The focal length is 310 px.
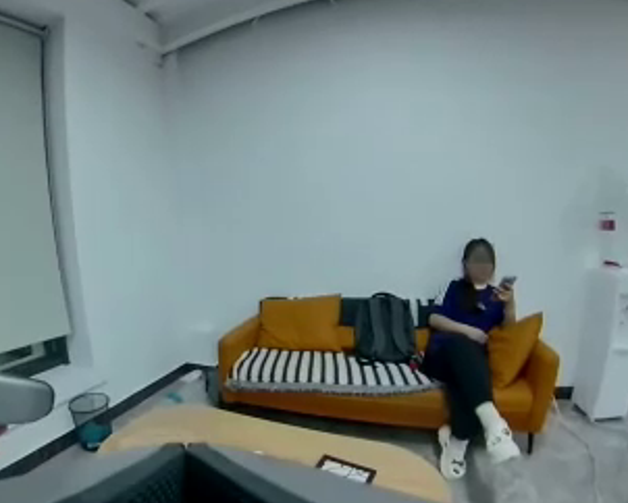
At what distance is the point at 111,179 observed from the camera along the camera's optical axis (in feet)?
5.333

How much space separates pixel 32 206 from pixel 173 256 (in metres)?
1.079

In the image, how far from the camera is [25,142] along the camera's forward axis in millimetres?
1185

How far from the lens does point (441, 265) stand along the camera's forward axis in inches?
78.65

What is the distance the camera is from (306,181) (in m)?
2.133

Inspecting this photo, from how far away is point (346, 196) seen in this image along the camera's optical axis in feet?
6.869

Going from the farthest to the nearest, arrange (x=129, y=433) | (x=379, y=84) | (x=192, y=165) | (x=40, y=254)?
(x=192, y=165), (x=379, y=84), (x=40, y=254), (x=129, y=433)

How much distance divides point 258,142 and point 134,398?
194.7 centimetres

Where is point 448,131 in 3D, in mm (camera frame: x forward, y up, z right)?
(1957, 707, 827)

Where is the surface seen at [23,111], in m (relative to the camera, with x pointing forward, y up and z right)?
(1.171, 0.866, -1.473)

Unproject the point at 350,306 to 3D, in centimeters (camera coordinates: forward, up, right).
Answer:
(203.3, -33.8, 23.3)

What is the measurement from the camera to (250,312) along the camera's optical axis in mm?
2235

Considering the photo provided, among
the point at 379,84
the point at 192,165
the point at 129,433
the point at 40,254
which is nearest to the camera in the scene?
the point at 129,433

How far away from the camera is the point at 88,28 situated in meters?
1.464

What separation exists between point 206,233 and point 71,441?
66.78 inches

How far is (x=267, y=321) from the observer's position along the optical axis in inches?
78.42

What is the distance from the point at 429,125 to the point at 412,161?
240 millimetres

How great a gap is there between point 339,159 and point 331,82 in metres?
0.520

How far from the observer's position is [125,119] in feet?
5.837

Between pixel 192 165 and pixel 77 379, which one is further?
pixel 192 165

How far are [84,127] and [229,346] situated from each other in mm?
1543

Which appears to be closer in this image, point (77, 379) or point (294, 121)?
point (77, 379)

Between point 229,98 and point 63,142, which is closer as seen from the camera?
point 63,142
